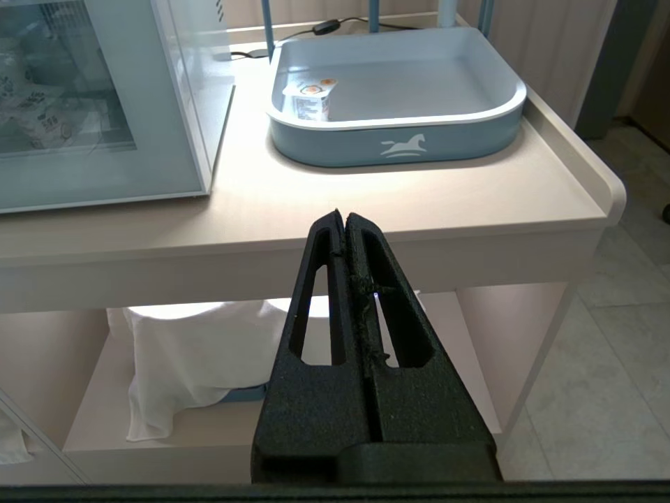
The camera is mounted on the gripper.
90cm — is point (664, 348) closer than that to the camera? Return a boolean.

False

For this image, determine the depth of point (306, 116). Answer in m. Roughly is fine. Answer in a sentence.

Point (306, 116) has a depth from the camera of 0.60m.

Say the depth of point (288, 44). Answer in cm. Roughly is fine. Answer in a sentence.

Along the camera's viewing axis, point (288, 44) is 78cm out.

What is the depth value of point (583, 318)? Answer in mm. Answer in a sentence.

From the viewpoint of this photo, point (583, 318) is 1475mm away.

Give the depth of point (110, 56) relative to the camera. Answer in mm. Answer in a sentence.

The range from the camera to point (110, 56) is 407mm.

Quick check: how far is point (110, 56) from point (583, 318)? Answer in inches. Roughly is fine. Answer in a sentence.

The Euclidean distance from point (110, 56) to point (583, 318) measures 59in.

